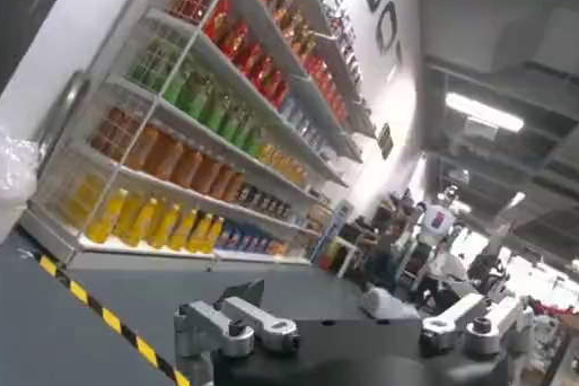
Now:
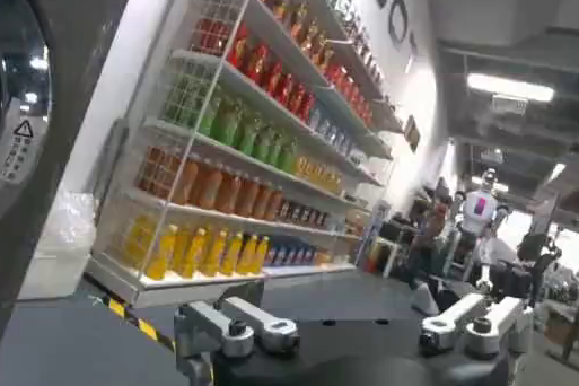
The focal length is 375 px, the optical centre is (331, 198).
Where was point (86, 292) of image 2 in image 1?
[16, 245]
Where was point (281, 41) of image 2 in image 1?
[263, 23]
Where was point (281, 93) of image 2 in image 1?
[256, 75]
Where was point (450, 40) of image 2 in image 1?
[435, 56]
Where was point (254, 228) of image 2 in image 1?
[210, 207]
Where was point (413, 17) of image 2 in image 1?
[402, 27]
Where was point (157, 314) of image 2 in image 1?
[92, 278]
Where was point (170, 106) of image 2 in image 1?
[138, 67]
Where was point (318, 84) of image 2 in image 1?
[296, 73]
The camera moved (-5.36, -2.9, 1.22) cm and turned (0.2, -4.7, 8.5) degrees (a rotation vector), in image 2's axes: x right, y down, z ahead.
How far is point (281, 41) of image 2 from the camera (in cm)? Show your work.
Match in image 1: (263, 23)
Lens distortion: small
With the camera's turn undone = (263, 23) rotated by (-0.2, 4.7, -8.5) degrees = (270, 37)
Disparity in x = 270 - 281 = -11 px
Pixels from centre = 270 - 331 = -61 px
Depth = (focal length × move right - pixels from centre × move ahead) / disparity = (375 × (-5.36) - (-61) × 1.22) / (-11) = (-2010 - (-74.42)) / (-11) = -1935.58 / (-11) = 176.0 cm
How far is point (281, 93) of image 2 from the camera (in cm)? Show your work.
Match in image 1: (256, 75)
Lens distortion: small
With the camera's turn undone = (256, 75) rotated by (-0.2, 4.7, -8.5) degrees = (271, 88)
Disparity in x = 271 - 281 = -10 px
Pixels from centre = 271 - 331 = -60 px
Depth = (focal length × move right - pixels from centre × move ahead) / disparity = (375 × (-5.36) - (-60) × 1.22) / (-10) = (-2010 - (-73.2)) / (-10) = -1936.8 / (-10) = 193.7 cm
